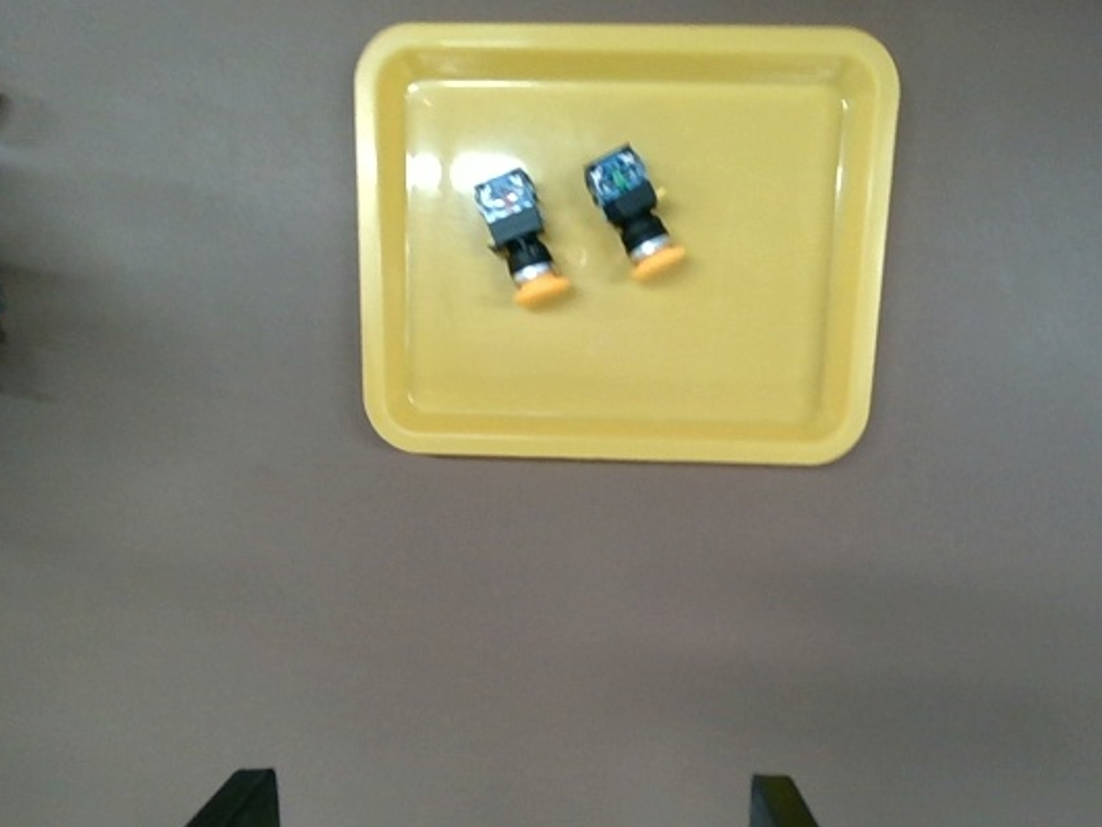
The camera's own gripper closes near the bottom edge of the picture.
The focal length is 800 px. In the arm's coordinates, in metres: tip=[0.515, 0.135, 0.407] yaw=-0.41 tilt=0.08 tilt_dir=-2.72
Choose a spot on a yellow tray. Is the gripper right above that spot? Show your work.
Yellow tray: at (738, 357)
Going straight down, the gripper lands at: (586, 482)
Offset right in the image: about 0.104 m
Offset up in the image: about 0.087 m
Image right, in the arm's axes = (cos(yaw), sin(yaw)) = (cos(-0.41), sin(-0.41)) = (0.917, -0.399)
Image up, in the arm's axes = (-sin(yaw), cos(yaw)) = (0.399, 0.917)
Move = offset right * image right + offset up * image up = 0.104 * (0.917, -0.399) + 0.087 * (0.399, 0.917) = (0.130, 0.038) m
Goal = tip + move = (0.515, 0.135) + (0.130, 0.038) = (0.645, 0.173) m
Distance to move = sqrt(0.130^2 + 0.038^2) = 0.135 m
Lined up (within 0.02 m)? 0.135 >= 0.02, so no
